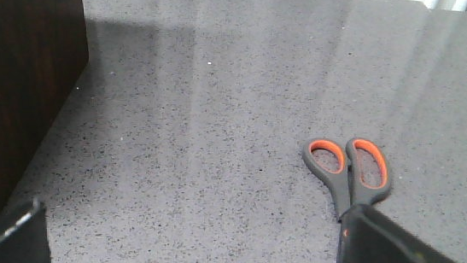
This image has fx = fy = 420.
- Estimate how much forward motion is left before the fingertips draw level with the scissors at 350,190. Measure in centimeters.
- 21.5 cm
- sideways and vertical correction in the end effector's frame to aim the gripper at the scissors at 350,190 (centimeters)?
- Right 12.9 cm and down 11.5 cm
